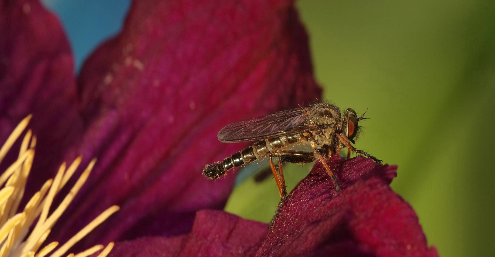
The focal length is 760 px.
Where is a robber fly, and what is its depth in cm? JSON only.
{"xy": [289, 133], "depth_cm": 6.5}
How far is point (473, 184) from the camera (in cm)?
6.8
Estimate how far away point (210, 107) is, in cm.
7.3
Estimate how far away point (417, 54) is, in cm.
7.3
